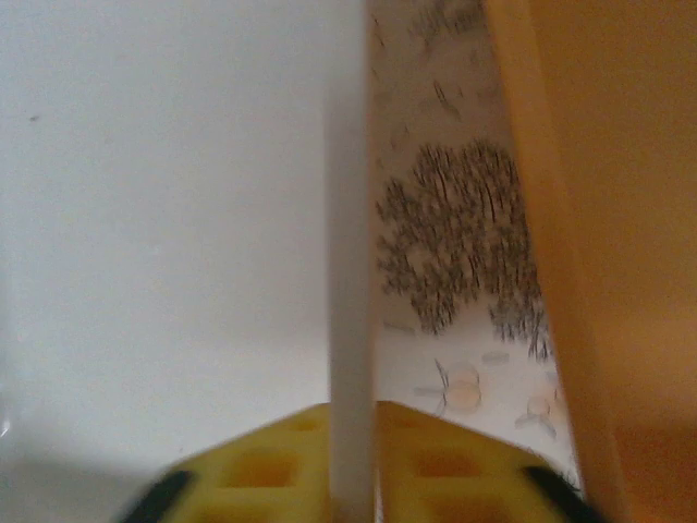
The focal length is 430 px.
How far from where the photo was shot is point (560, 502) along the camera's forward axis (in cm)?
5.6

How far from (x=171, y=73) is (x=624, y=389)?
0.572ft

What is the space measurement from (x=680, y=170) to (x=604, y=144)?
0.02 meters

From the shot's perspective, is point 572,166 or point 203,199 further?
point 203,199

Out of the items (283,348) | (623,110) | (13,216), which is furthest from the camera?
(13,216)

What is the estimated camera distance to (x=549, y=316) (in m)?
0.12

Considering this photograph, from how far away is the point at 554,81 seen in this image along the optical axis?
0.387 ft

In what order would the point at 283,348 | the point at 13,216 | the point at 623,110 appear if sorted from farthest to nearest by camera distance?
the point at 13,216
the point at 283,348
the point at 623,110

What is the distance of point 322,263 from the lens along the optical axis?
13.8cm

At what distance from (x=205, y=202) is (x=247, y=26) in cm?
6.0

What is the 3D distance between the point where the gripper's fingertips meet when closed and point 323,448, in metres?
0.02

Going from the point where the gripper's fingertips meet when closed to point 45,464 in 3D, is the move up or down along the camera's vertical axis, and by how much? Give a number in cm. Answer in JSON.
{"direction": "down", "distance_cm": 4.6}

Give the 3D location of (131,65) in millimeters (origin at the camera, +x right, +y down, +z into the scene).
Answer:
(-78, -69, 149)

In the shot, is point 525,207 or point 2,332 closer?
point 525,207

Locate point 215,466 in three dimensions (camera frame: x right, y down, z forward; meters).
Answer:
(-0.021, 0.032, 0.065)

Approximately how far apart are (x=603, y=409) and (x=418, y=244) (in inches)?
2.78

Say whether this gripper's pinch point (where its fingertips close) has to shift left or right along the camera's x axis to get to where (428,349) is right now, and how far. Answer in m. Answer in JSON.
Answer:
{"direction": "right", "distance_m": 0.023}

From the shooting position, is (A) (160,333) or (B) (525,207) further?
(A) (160,333)

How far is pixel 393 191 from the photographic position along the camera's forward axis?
132 millimetres

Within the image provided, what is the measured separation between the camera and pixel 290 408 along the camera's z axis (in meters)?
0.14

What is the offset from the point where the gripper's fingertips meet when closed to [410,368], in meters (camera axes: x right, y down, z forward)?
(0.017, -0.002, 0.041)

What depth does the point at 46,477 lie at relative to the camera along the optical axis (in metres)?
0.17

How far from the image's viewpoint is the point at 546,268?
0.12 meters

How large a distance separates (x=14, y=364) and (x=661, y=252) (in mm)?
231

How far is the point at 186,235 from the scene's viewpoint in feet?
0.49

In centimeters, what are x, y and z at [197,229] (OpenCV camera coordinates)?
(-5.4, -1.1, 14.8)

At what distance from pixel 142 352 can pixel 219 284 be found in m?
0.04
